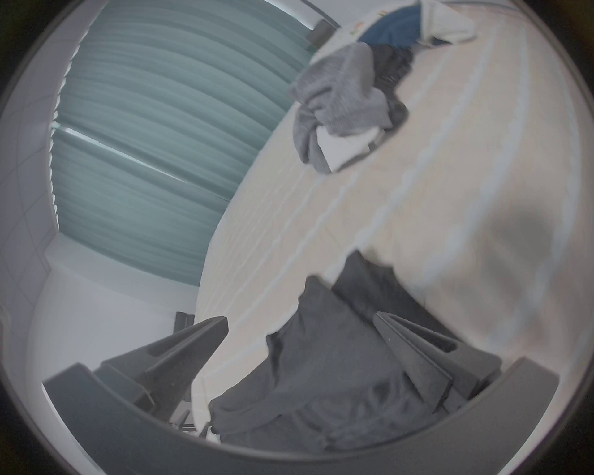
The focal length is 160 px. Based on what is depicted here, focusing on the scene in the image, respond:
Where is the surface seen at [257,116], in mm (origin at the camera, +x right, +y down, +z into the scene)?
(-319, -990, 1101)

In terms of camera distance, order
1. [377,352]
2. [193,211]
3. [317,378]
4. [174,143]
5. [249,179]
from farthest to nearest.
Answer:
1. [193,211]
2. [174,143]
3. [249,179]
4. [317,378]
5. [377,352]

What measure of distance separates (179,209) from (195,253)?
0.643 metres

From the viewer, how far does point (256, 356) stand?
245 mm

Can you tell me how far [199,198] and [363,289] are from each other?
1.709 meters

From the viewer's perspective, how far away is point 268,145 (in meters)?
0.896

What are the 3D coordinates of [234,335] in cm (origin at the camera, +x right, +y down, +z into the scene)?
(-15.2, 23.7, 34.1)

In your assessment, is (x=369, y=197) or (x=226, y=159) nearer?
(x=369, y=197)

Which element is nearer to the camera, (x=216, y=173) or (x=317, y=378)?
(x=317, y=378)

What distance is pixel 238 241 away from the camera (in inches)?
22.05

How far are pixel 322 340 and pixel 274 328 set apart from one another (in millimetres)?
112

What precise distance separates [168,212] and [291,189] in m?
1.720

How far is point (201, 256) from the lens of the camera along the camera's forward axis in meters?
1.903

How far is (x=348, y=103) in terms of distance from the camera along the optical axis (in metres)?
0.154

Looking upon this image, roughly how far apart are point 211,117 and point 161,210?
1066 mm

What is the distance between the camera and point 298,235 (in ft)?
0.899

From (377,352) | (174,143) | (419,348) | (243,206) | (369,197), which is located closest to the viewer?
(419,348)

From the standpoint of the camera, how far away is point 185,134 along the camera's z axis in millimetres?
1028

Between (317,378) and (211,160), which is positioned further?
(211,160)

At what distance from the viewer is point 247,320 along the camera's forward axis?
31.5cm

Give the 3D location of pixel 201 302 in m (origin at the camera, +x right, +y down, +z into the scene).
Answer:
(-0.562, 0.383, 0.823)

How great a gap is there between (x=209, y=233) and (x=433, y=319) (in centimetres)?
196.9

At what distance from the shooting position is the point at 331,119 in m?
0.177
